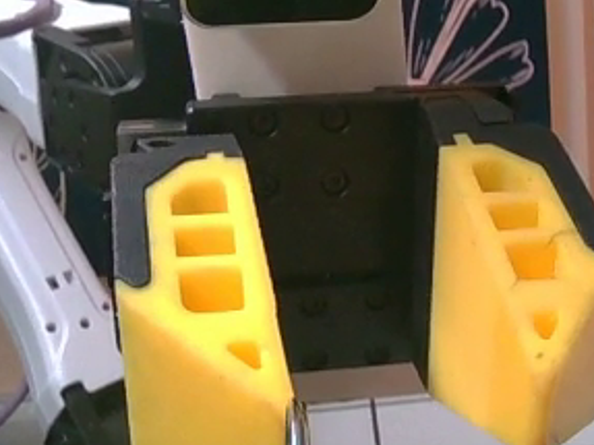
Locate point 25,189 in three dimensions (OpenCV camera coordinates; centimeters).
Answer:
(-15.8, -1.9, 47.2)

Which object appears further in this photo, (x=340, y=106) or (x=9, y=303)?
(x=9, y=303)

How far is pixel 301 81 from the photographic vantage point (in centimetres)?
18.6

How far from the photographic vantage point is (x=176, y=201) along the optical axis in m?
0.153

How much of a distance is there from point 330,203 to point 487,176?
0.128 feet

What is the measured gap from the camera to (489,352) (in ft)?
0.474

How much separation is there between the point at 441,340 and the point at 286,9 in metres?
0.078

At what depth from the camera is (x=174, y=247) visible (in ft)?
0.475

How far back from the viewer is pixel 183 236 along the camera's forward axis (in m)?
0.146

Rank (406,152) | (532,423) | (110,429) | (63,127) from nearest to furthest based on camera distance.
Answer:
(532,423)
(406,152)
(63,127)
(110,429)

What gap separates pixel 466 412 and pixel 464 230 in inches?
1.42

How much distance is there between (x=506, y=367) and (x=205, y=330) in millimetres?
50

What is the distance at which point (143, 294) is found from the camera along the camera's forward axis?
13.2 cm

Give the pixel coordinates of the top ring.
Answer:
(299, 441)

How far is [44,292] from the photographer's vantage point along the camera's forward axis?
1.467ft

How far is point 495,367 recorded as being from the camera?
14.1 cm

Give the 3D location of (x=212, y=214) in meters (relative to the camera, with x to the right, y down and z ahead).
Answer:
(-0.016, -0.002, 0.158)

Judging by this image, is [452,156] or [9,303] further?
[9,303]
